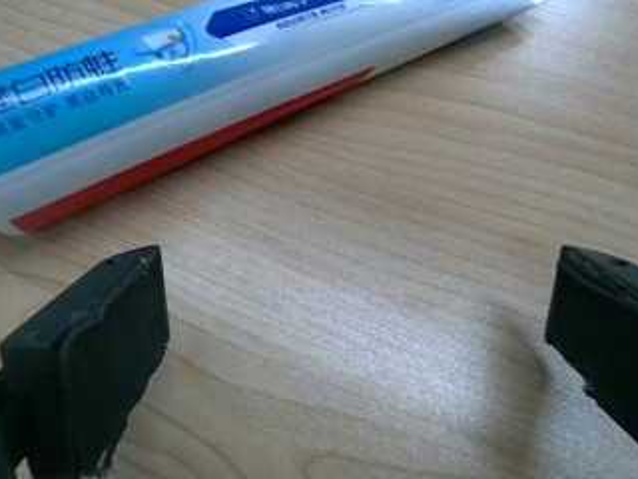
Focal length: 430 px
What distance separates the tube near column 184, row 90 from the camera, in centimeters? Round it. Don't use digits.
Eleven centimetres
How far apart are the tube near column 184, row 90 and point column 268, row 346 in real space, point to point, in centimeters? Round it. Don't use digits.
Seven centimetres
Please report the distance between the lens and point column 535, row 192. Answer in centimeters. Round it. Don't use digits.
Thirteen centimetres
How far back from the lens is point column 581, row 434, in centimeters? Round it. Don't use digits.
Ten centimetres
